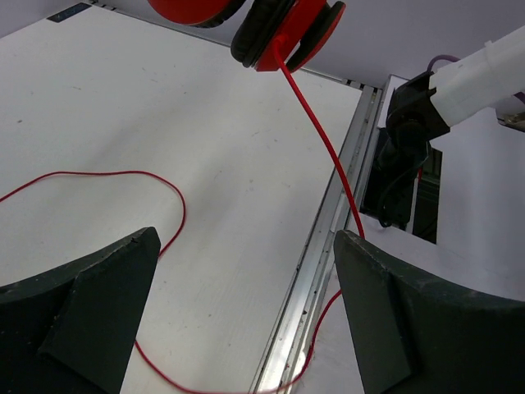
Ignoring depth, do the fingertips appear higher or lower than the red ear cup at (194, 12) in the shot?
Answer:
lower
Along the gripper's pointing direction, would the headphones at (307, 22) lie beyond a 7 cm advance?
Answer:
yep
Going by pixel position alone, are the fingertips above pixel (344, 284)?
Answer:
yep
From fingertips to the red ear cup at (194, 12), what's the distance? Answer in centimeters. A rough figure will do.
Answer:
15 cm
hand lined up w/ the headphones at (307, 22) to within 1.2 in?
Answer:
nope
